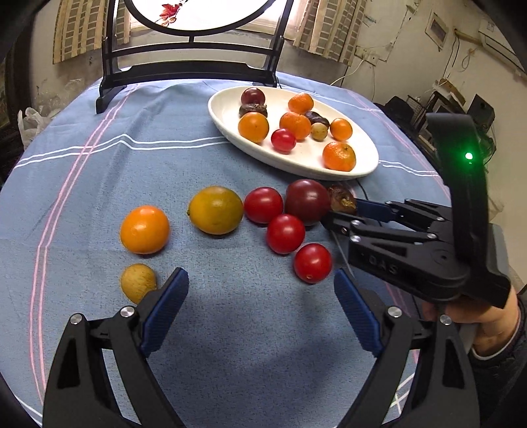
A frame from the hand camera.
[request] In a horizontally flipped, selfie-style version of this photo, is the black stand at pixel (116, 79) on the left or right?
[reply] right
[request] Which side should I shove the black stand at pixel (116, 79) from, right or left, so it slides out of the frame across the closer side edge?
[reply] right
